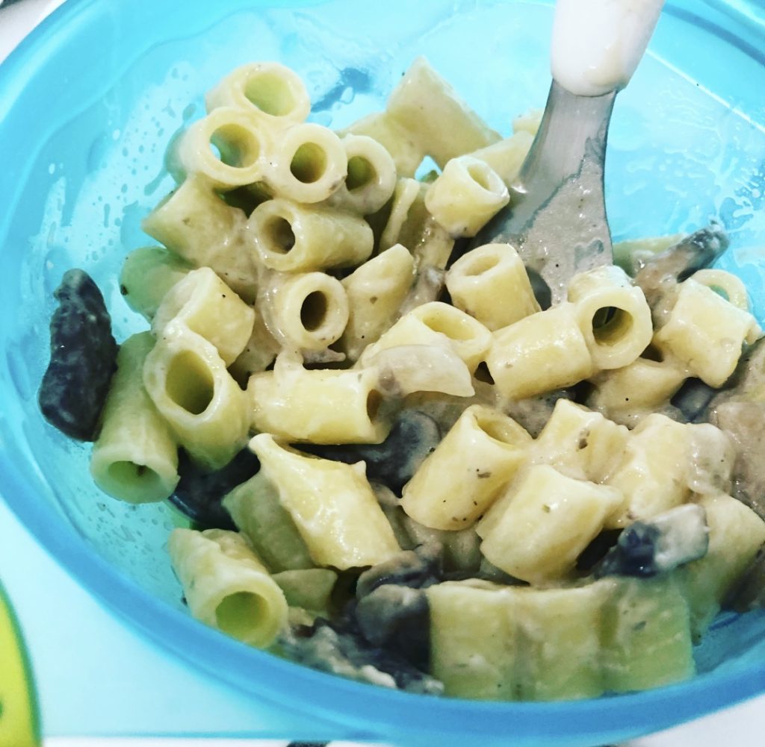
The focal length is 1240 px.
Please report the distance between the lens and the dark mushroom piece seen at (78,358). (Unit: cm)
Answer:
Close to 16.7 cm.
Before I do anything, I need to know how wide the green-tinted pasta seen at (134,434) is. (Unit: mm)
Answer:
The green-tinted pasta seen at (134,434): about 10 mm.
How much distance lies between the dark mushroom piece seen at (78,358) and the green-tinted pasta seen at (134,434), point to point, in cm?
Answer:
Around 1.3 cm, point to point.
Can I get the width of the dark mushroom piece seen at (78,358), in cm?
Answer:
Close to 0.9 cm.
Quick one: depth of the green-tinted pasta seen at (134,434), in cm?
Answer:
The green-tinted pasta seen at (134,434) sits about 16.4 cm away.
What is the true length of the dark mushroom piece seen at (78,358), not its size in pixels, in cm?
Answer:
Somewhere around 2.3 cm.
